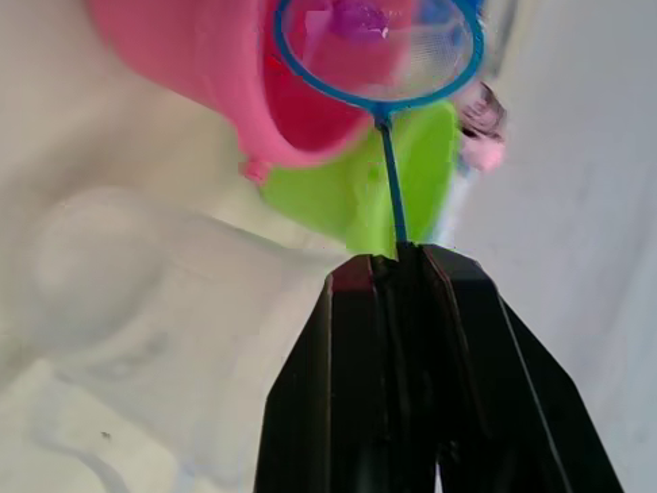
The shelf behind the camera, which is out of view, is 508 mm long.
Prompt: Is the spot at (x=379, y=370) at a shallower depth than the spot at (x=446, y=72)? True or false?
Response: true

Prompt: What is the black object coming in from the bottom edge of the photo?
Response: A gripper

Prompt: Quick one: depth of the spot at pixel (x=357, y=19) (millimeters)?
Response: 172 millimetres

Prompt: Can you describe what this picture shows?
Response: A black gripper holds a blue-rimmed mesh net by its handle above a pale surface with a pink bucket, a bright green container and a clear container.

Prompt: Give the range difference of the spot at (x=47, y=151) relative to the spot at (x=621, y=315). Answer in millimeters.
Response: -503 millimetres

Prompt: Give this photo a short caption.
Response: Gripper holding a small net near colourful containers

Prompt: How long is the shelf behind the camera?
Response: The shelf is 508 mm long.

